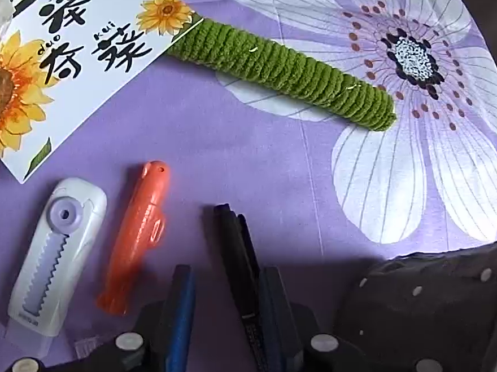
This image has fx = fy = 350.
Q1. Measuring how far the white correction tape is from the orange cutter, with the tape's end hooked on the orange cutter, which way does the tape run across the photo: left or right?
A1. left

Q2. Is it untrue that the white correction tape is not right of the orange cutter?
A2. no

